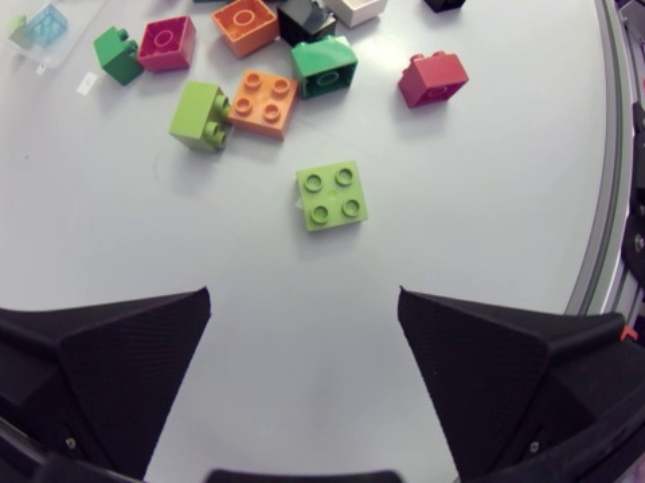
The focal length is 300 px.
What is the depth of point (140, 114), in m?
0.175
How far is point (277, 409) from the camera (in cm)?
16.7
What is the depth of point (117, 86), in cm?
17.7
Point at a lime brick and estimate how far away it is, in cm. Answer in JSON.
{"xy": [329, 196], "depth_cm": 15.3}
